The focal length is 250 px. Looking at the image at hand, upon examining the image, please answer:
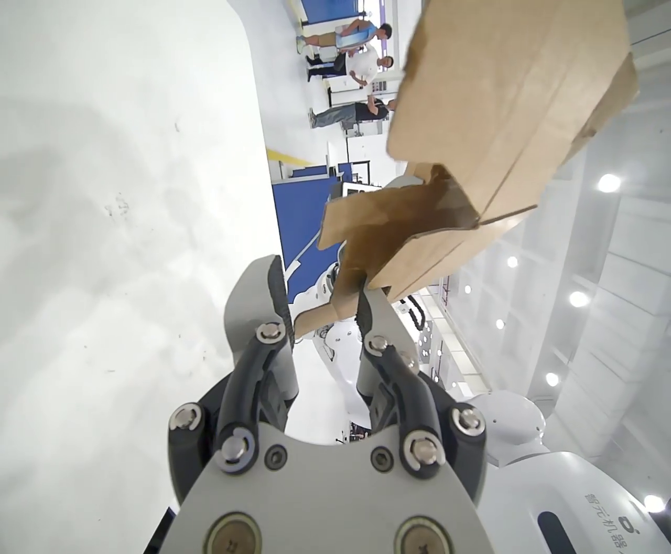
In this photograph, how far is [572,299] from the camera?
4.162 meters

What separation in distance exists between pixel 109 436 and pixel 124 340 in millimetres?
76

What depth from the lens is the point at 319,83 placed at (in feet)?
16.244

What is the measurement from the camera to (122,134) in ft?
0.689

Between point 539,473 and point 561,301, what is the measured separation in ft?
18.648

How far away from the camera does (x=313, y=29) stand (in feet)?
12.358

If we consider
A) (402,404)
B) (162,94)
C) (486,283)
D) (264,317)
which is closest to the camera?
(402,404)

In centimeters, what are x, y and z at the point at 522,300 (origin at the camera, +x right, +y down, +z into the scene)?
(413.9, 36.4, 513.9)

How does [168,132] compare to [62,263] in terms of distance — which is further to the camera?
[168,132]

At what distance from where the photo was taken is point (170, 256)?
10.46 inches

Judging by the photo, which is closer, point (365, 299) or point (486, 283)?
point (365, 299)

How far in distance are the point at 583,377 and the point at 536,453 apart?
5.730 metres

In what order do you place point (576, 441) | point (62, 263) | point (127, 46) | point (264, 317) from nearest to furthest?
point (264, 317) < point (62, 263) < point (127, 46) < point (576, 441)

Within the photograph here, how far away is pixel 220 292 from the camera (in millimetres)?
358

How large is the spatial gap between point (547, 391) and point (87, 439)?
23.793 ft

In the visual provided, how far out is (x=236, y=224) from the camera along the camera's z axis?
40.8cm

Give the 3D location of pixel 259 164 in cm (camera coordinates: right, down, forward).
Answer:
(-13.8, -24.3, 50.9)

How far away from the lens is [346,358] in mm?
372

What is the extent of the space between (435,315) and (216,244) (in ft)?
25.032

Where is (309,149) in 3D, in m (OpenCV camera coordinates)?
(-0.290, -2.232, 4.131)

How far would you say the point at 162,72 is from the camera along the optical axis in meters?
0.255

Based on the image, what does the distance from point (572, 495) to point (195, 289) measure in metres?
0.527
